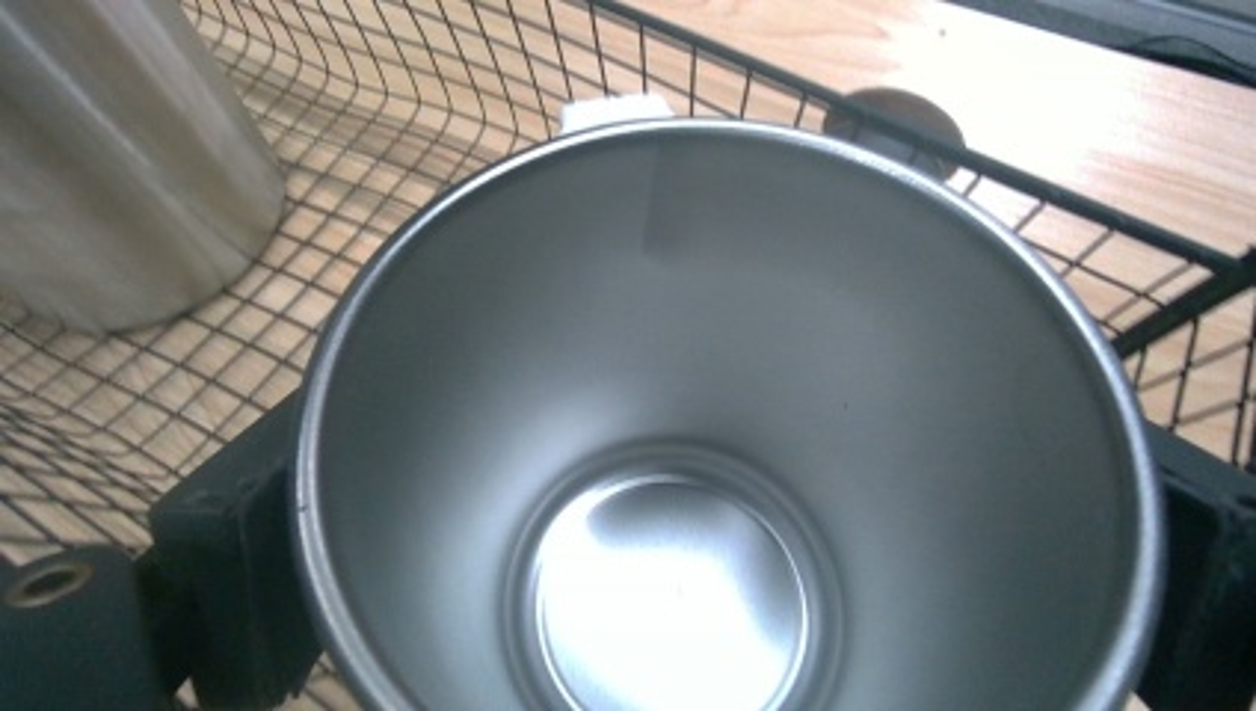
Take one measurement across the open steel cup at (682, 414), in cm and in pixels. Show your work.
Real span ≈ 8.5 cm
Endpoints: (303, 414), (1138, 414)
Span in the image = 1138 - 303 = 835 px
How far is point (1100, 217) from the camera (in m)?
0.119
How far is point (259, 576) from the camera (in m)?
0.063
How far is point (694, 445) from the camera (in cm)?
11.9
